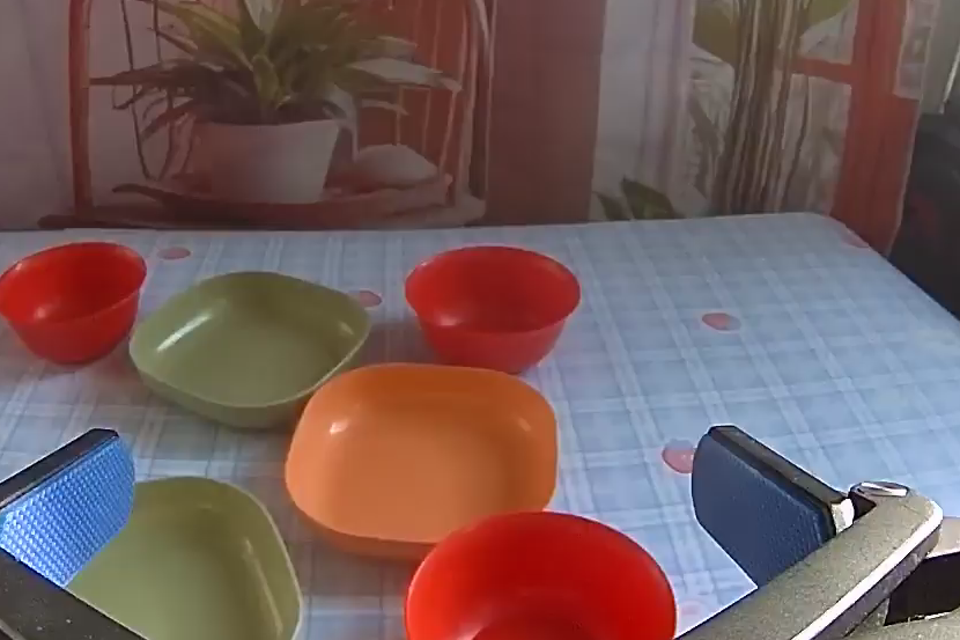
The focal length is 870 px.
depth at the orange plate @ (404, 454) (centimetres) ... 49
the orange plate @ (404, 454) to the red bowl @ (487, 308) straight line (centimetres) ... 16
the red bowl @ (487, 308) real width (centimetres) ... 11
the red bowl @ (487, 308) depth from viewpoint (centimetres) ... 62
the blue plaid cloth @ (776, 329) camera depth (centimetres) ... 60
